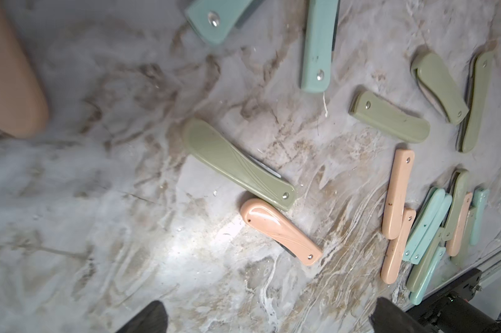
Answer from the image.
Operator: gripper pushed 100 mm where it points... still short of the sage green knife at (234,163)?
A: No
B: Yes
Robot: A
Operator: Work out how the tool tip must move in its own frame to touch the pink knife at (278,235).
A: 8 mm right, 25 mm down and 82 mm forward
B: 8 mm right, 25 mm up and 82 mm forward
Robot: A
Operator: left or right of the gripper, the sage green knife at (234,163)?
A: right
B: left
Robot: B
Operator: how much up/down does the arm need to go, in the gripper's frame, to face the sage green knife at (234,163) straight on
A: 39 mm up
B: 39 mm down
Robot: A
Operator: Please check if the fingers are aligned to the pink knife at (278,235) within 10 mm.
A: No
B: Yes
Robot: A
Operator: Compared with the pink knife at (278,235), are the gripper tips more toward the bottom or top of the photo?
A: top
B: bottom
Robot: B
